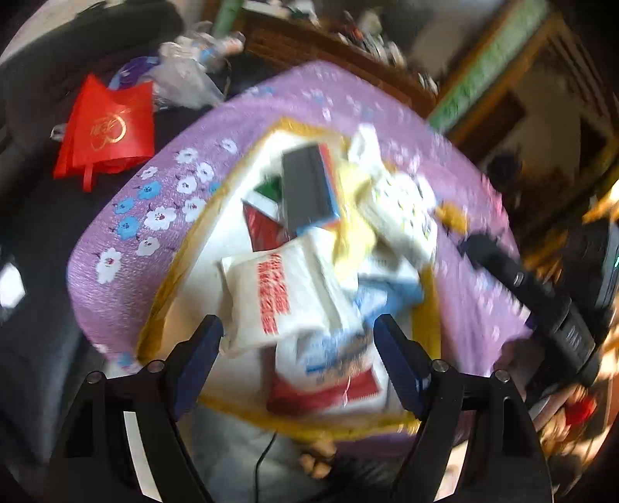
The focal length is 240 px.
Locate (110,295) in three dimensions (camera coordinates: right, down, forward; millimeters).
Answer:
(-130, 28, 126)

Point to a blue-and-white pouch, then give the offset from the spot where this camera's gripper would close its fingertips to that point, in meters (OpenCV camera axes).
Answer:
[332, 355], offset (0.018, 0.016, -0.019)

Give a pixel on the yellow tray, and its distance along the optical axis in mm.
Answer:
[173,272], 115 mm

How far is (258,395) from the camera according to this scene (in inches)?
5.09

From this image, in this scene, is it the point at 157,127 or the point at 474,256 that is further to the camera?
the point at 157,127

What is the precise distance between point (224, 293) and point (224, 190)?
0.075 metres

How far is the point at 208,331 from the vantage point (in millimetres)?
92

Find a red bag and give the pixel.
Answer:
[104, 128]

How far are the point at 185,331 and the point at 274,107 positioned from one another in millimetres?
314

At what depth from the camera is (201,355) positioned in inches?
3.26

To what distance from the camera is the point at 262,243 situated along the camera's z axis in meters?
0.175

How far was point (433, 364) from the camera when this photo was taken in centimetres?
7.0

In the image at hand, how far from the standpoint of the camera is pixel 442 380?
2.39 inches

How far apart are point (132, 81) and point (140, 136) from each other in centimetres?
42.9

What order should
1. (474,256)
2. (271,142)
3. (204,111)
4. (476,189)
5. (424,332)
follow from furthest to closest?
1. (204,111)
2. (476,189)
3. (271,142)
4. (424,332)
5. (474,256)

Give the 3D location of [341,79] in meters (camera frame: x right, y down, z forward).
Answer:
(0.123, -0.497, 0.539)

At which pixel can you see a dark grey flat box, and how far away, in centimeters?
(305, 190), 16.4 centimeters

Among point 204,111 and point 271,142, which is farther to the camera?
point 204,111

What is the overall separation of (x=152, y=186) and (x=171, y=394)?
0.588ft

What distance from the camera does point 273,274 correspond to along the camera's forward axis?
12.7 centimetres

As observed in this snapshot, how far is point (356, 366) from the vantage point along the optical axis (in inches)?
4.53
